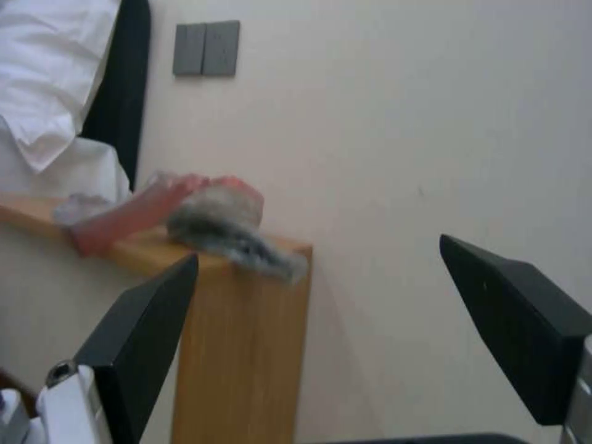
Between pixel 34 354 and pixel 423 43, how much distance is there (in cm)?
65.2

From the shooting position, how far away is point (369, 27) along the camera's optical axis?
1.765ft

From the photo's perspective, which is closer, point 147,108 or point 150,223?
point 150,223

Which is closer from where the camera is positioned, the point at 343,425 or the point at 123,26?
the point at 343,425

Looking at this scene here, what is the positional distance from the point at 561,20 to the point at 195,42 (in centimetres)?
67.4

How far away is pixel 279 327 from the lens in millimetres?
456

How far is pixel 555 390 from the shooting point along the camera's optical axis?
7.3cm

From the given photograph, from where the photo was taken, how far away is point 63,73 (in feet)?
1.952

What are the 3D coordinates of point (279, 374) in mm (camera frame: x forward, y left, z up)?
(481, 26, -181)

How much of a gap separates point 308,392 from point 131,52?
0.702 meters

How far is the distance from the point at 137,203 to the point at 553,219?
0.549 metres

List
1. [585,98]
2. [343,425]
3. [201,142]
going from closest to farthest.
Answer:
[585,98], [343,425], [201,142]

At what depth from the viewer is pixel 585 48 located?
418 millimetres

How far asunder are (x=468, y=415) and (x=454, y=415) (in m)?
0.021

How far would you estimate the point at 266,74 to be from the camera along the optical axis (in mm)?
619

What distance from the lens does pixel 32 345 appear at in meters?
0.358

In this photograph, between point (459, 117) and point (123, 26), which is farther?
point (123, 26)

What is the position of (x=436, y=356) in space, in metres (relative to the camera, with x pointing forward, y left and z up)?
(0.490, -0.234, -0.162)

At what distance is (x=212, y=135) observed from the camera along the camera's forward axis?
0.670 m

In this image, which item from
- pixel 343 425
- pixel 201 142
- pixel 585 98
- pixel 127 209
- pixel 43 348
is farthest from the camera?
pixel 201 142

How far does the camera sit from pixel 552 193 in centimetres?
43.1

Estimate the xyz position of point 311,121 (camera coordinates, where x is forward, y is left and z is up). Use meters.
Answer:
(0.581, -0.030, 0.152)

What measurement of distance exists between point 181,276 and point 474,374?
51.0 cm
